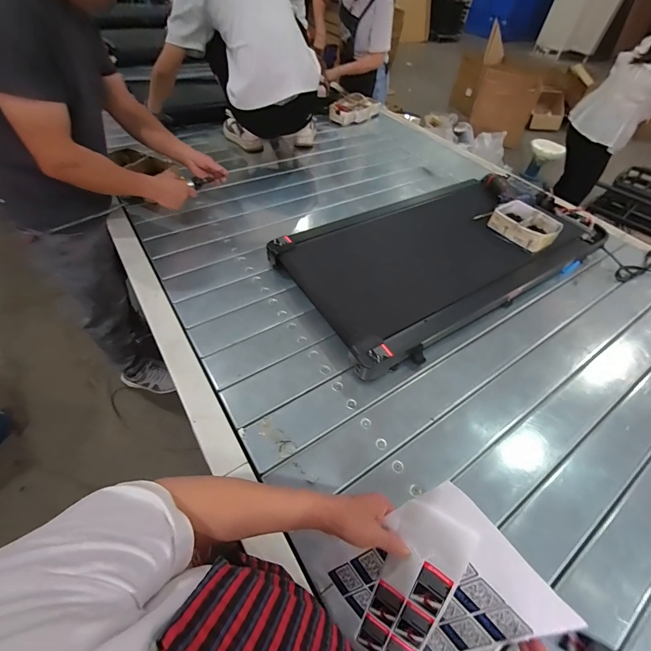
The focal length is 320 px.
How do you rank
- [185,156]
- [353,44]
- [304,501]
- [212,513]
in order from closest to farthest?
[212,513]
[304,501]
[185,156]
[353,44]

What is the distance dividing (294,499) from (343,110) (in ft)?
6.597

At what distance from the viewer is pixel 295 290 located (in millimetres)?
950

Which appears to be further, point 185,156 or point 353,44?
point 353,44

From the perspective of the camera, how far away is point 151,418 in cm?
153.9

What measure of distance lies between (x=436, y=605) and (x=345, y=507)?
15.3 cm

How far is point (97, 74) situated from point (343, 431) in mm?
1158

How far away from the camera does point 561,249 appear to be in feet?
3.572

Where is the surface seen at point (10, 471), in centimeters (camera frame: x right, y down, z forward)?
(-122.2, 56.7, 124.7)

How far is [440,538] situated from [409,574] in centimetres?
7.2

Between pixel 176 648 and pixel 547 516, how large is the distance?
2.177 feet

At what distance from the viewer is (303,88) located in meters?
1.285

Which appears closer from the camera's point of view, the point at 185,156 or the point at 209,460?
the point at 209,460

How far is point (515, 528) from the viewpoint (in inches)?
22.40

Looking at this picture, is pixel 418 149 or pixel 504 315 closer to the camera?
pixel 504 315

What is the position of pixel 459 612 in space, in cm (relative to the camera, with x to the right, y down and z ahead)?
(15.5, 33.2, 37.2)

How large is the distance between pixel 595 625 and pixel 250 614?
0.602 metres

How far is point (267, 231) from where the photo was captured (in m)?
1.145

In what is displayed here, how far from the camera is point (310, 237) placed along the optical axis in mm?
988

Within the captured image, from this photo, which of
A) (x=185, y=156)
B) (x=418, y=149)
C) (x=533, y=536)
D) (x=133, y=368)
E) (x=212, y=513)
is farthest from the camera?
(x=418, y=149)

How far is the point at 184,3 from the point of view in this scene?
1.214m

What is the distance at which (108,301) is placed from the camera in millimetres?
1135

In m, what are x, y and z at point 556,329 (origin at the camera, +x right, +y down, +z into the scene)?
(0.659, 0.012, 0.918)
